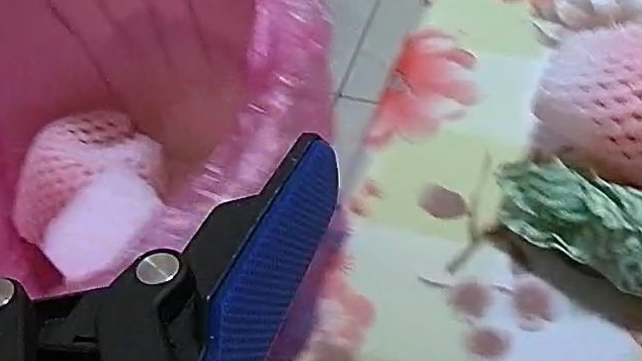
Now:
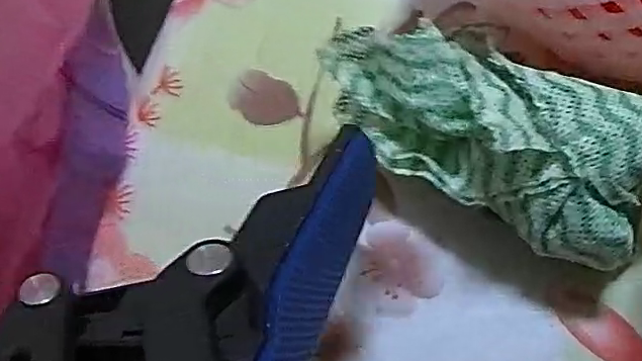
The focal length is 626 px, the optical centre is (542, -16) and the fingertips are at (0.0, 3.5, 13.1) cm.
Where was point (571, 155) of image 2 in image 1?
out of view
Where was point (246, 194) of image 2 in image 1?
[436, 260]
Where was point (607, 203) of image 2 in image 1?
out of view
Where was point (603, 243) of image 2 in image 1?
out of view
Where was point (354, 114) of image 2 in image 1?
[511, 212]
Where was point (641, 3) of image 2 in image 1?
out of view
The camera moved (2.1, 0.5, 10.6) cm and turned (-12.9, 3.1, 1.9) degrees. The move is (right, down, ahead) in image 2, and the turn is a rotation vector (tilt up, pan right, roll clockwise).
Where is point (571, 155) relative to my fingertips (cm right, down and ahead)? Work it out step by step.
Same point in image 1: out of view, so can't triangulate
Depth by eye ≈ 12.2 cm
Right of the camera = (x - centre x) × depth / focal length = (571 - 542) × 12.2 / 626 = 0.6 cm
Down from the camera = (y - centre y) × depth / focal length = (155 - (-16)) × 12.2 / 626 = 3.3 cm
From the fingertips = (right, down, depth) - fingertips = (0.6, 3.3, 12.2) - (0.0, 3.5, 13.1) = (0.6, -0.2, -0.9) cm
Would closing now pinch that exact spot? yes
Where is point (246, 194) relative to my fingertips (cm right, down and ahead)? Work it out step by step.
Same point in image 1: (436, 260)
Lens distortion: too large to triangulate
Depth by eye ≈ 13.6 cm
Right of the camera ≈ -7.3 cm
Down from the camera ≈ 5.2 cm
From the fingertips = (right, down, depth) - fingertips = (-7.3, 5.2, 13.6) - (0.0, 3.5, 13.1) = (-7.3, 1.7, 0.5) cm
Would closing now pinch that exact spot? no
